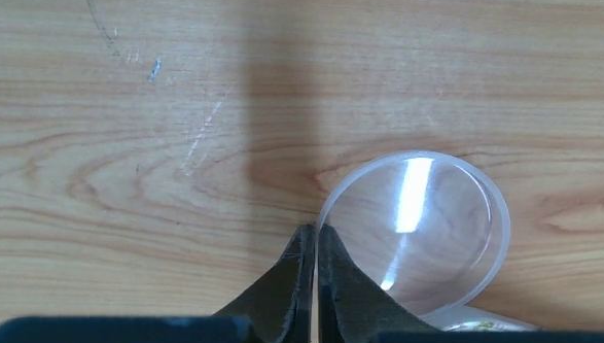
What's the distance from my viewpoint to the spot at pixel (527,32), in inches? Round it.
5 in.
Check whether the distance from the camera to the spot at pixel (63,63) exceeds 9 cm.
Yes.
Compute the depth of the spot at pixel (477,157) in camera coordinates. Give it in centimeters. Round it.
14 cm.
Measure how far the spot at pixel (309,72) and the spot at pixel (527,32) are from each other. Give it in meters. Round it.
0.06 m.
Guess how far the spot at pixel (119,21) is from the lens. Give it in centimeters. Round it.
12 cm.
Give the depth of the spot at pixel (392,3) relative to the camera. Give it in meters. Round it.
0.12 m.
